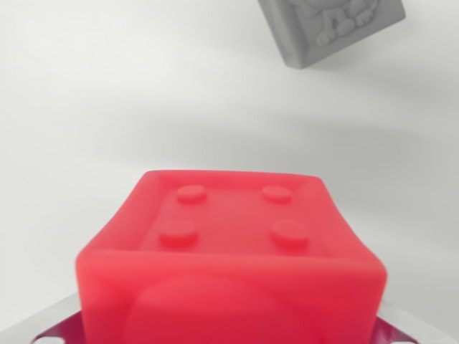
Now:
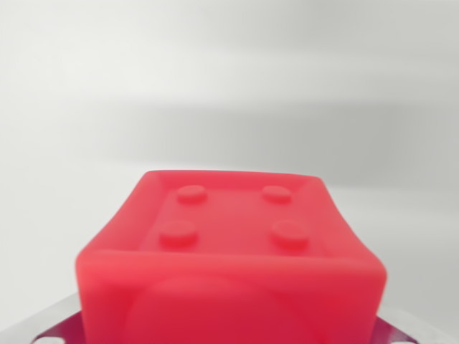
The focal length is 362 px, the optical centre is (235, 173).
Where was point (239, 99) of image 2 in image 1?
[219, 158]
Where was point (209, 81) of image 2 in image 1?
[194, 136]
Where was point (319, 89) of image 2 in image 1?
[297, 164]
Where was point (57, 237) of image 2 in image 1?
[14, 255]
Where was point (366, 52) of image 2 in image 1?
[346, 140]
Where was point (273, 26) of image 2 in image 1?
[264, 99]
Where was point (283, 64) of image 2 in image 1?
[267, 135]
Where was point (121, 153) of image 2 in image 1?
[94, 186]
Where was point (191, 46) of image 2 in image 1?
[182, 102]
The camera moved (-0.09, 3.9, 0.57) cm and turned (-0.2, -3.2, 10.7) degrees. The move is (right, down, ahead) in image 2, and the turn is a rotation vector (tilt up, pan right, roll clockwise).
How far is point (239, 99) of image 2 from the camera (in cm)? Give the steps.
In image 1: (219, 158)
Lens distortion: small
Without the rotation = (219, 158) rotated by (0.2, 3.2, -10.7) degrees = (236, 158)
Parallax in y = 158 - 99 = 59 px
Pixels from centre = 158 - 173 = -15 px
Depth = (focal length * move down - pixels from centre * move ahead) / parallax = (362 * 3.9 - (-15) * 0.57) / 59 = (1411.8 - (-8.55)) / 59 = 1420.35 / 59 = 24.1 cm
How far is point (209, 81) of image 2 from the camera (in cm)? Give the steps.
In image 1: (194, 136)
Lens distortion: small
Without the rotation = (194, 136) rotated by (0.2, 3.2, -10.7) degrees = (208, 141)
Parallax in y = 141 - 81 = 60 px
Pixels from centre = 141 - 173 = -32 px
Depth = (focal length * move down - pixels from centre * move ahead) / parallax = (362 * 3.9 - (-32) * 0.57) / 60 = (1411.8 - (-18.24)) / 60 = 1430.04 / 60 = 23.8 cm
